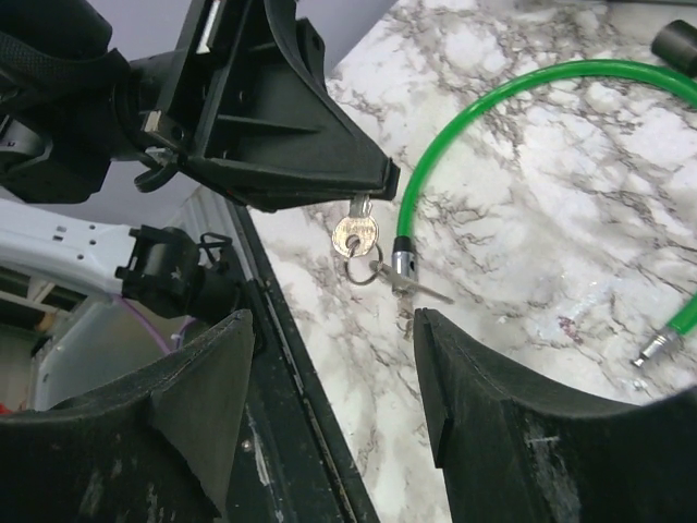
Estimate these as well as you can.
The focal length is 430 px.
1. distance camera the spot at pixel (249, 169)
Roughly 17.7 centimeters
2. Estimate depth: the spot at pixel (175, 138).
Roughly 18.1 centimeters
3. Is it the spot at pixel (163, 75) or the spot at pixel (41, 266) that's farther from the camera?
The spot at pixel (41, 266)
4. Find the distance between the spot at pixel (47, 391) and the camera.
Roughly 78.4 centimeters
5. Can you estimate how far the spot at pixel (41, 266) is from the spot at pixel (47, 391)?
Roughly 50.6 centimeters
